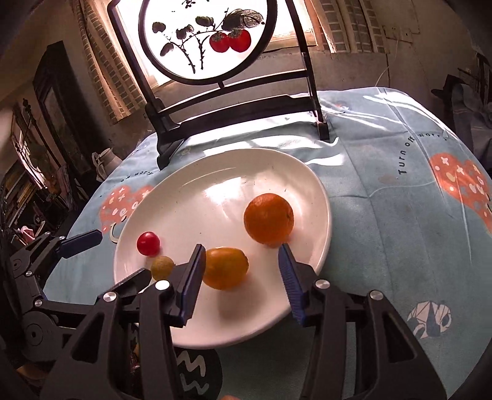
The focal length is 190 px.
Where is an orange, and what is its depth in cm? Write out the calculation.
Position in the image: (269, 215)
Edges: (257, 242), (280, 196)
Size in the image = √((280 − 257)² + (242 − 196)²) = 51 px
Physical size ≈ 4.5 cm
Distance = focal length × physical size / size in the image = 190 × 4.5 / 51 = 16.8 cm
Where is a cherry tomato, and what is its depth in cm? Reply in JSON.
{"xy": [147, 242], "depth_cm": 20.2}
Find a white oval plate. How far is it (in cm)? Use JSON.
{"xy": [199, 204], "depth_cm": 25.6}
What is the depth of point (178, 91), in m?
0.907
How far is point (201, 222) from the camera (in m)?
0.230
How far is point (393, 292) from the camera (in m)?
0.103
